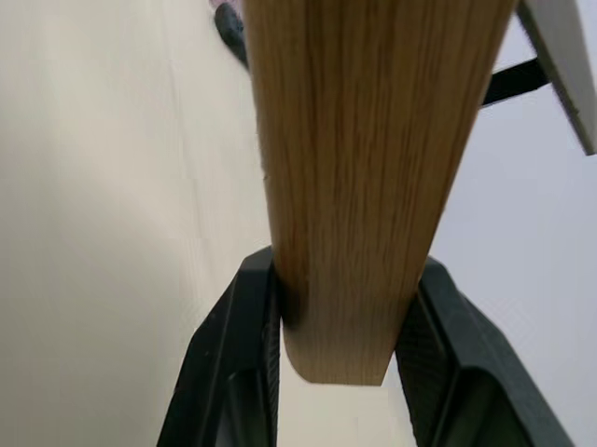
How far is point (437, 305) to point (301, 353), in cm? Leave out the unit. 3.9
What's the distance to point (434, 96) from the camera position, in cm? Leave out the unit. 5.0
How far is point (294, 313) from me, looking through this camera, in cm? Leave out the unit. 7.8
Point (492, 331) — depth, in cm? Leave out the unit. 6.1
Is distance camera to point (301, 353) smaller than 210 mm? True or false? true
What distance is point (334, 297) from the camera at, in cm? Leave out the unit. 7.1
